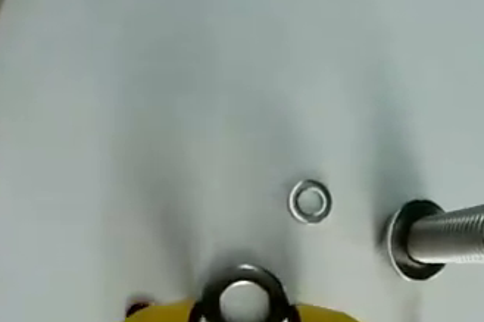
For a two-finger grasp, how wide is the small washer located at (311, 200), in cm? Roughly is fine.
~2 cm

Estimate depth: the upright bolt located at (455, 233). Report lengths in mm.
~80 mm

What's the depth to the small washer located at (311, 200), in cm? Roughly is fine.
~13 cm

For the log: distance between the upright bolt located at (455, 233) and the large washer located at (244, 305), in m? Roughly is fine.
~0.09 m

